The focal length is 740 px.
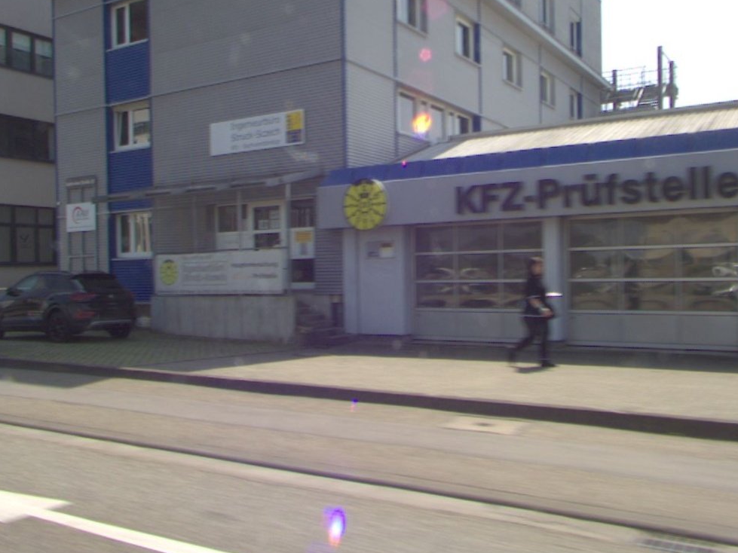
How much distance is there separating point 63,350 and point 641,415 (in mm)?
11043

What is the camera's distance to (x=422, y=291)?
1969 centimetres

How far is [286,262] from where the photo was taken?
60.6 ft

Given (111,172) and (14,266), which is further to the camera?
(14,266)

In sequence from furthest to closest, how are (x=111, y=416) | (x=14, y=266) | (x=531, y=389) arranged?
(x=14, y=266) → (x=531, y=389) → (x=111, y=416)

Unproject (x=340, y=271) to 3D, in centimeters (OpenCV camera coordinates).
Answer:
(-66, -11, 1722)

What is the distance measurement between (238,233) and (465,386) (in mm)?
11023

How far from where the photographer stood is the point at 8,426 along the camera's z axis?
774 centimetres

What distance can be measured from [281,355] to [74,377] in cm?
454

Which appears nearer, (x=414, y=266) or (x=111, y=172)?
(x=414, y=266)

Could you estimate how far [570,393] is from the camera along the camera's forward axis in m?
8.93

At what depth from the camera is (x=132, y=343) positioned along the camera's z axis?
15.9m

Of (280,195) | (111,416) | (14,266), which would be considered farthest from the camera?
(14,266)

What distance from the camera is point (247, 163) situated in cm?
1862

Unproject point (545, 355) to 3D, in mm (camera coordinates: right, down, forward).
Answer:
(2781, 1191, 11670)

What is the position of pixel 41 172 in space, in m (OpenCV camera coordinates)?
(-12.88, -3.93, 29.20)

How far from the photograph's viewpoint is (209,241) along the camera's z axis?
19440 millimetres

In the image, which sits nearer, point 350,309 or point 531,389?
point 531,389

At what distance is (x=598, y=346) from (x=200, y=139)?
36.9 ft

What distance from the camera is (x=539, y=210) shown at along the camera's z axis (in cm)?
1424

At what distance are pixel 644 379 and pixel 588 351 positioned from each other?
3990mm

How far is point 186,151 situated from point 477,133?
30.5 ft

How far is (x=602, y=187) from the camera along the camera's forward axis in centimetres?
1348
